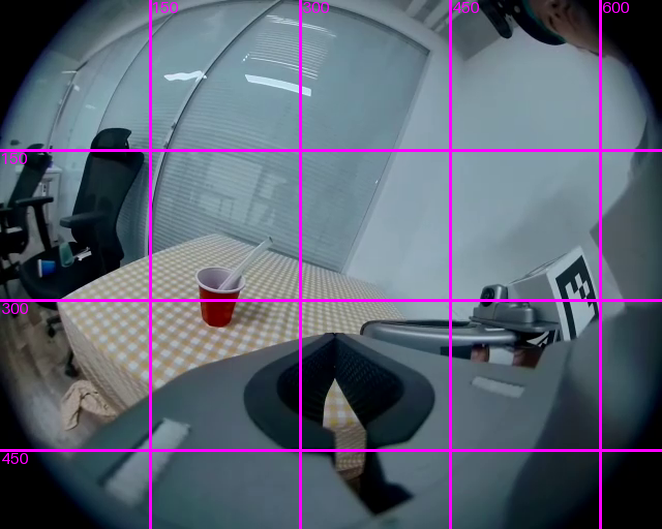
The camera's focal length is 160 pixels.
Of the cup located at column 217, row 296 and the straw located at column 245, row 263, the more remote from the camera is the straw.
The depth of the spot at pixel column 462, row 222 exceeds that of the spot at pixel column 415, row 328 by 348 mm.
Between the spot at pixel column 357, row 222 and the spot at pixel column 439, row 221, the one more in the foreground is the spot at pixel column 439, row 221.
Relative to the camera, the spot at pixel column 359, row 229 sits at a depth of 715 mm.
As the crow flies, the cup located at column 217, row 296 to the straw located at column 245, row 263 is 69 mm.
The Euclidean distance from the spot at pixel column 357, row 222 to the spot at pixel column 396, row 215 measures 194 mm.
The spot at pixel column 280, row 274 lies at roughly 481 mm from the camera.
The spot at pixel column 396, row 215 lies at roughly 695 mm from the camera.
